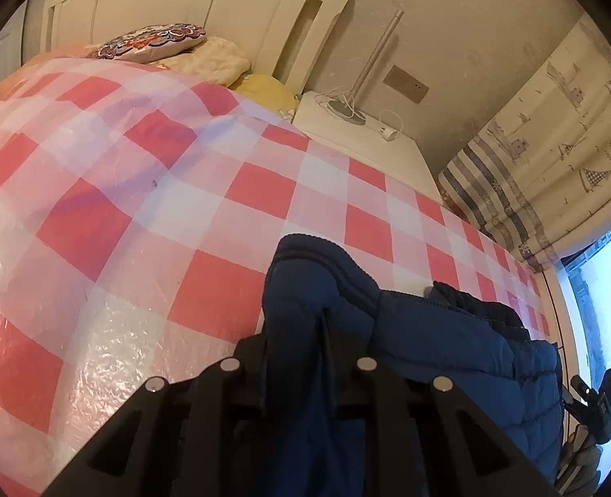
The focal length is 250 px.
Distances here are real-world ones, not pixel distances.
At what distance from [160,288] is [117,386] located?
0.071 meters

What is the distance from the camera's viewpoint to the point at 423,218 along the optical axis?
315 millimetres

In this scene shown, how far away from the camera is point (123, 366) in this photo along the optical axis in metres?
0.106

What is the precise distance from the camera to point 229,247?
0.586 feet

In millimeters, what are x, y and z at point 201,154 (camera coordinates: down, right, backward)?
(-89, -97, -211)

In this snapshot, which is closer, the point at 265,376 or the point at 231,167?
the point at 265,376

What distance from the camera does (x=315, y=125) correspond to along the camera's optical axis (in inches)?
26.05

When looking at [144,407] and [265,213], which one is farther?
[265,213]

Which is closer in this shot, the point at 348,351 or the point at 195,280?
the point at 348,351

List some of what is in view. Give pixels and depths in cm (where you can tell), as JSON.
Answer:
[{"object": "jacket", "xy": [442, 346], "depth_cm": 14.7}, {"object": "white nightstand", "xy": [365, 131], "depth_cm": 76.0}, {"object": "patterned curtain", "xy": [544, 143]}]

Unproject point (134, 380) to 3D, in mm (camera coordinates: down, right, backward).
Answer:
(76, -99, -105)

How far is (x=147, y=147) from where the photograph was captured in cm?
16.8

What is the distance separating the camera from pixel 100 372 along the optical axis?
0.315 ft

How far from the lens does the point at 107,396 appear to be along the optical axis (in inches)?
3.59

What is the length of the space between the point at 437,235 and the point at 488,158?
62.2cm

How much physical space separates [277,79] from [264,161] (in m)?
0.781

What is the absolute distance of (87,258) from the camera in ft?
0.376

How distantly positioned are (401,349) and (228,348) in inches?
4.28
